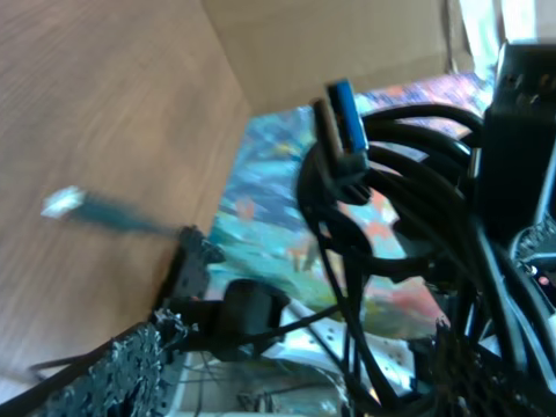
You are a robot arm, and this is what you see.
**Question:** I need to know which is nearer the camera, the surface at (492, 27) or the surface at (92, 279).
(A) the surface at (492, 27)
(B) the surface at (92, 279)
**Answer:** B

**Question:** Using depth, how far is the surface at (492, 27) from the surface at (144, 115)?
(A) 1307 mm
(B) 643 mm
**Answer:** B

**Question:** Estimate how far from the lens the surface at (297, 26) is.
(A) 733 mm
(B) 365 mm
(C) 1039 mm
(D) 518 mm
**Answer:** A

